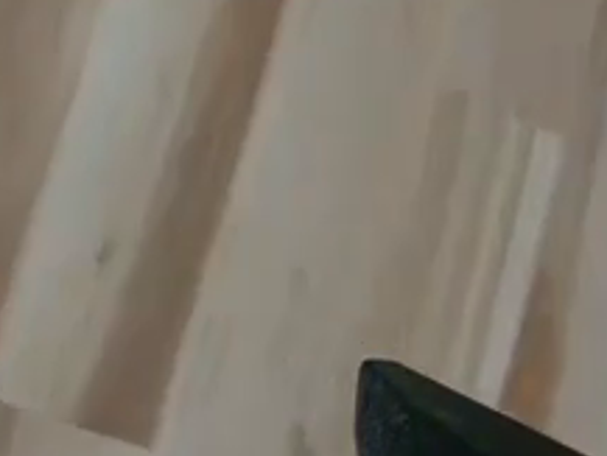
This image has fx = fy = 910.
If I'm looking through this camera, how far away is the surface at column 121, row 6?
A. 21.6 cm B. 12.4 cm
A. 21.6 cm
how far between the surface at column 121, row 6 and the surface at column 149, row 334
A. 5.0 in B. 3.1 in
B. 3.1 in
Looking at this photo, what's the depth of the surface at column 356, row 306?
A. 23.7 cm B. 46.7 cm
A. 23.7 cm
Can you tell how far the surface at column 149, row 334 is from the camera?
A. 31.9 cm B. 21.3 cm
B. 21.3 cm
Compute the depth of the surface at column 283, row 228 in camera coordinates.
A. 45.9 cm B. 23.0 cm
B. 23.0 cm
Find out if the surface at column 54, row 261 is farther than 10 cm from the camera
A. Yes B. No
A. Yes
